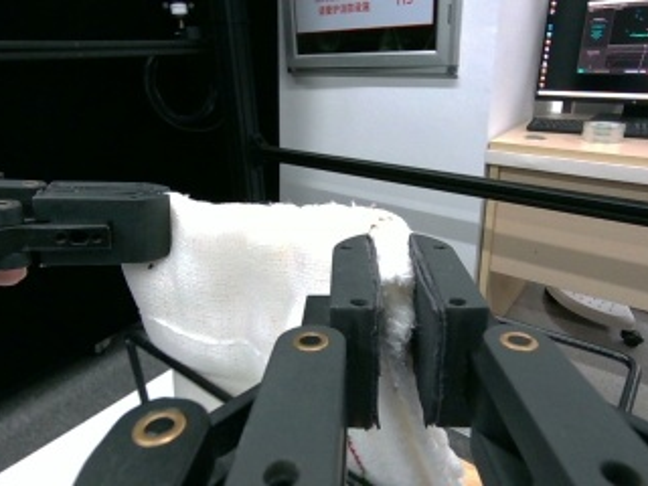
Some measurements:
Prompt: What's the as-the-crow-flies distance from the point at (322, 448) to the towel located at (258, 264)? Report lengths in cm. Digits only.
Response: 10

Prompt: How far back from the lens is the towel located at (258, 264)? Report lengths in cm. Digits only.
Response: 15

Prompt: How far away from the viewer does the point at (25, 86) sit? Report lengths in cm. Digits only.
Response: 111

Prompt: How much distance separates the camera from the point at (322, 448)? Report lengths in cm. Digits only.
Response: 5

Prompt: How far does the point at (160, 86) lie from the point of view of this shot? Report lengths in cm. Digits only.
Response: 135

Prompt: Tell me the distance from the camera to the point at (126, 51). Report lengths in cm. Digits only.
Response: 117

